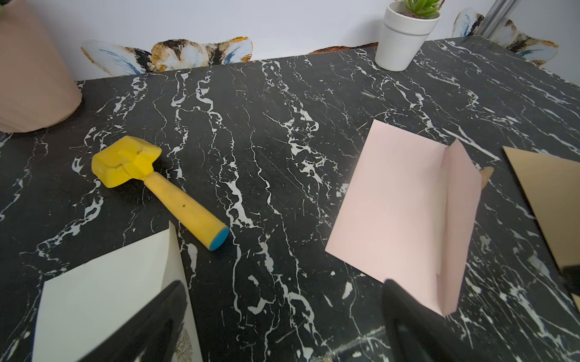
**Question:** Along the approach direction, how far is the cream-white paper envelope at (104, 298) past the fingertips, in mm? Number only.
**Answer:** 48

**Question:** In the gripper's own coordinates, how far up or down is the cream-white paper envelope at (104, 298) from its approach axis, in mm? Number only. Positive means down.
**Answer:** 76

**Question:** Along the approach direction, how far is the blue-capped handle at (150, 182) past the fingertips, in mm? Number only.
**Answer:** 122

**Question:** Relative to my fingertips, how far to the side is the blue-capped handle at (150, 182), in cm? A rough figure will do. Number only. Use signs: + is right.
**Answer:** -14

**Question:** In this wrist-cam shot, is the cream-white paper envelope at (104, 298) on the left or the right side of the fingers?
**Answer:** left

